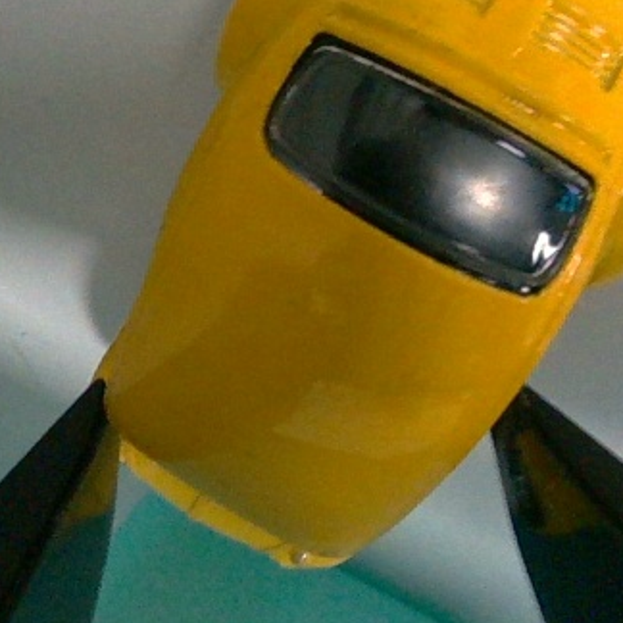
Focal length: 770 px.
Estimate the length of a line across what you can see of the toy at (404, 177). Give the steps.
Actual span ≈ 4.3 cm
Edges: (221, 86), (605, 278)
Span in the image = √((605 - 221)² + (278 - 86)²) = 429 px
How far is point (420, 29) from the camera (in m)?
0.064
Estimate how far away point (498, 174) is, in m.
0.062
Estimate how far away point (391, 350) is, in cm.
6.6
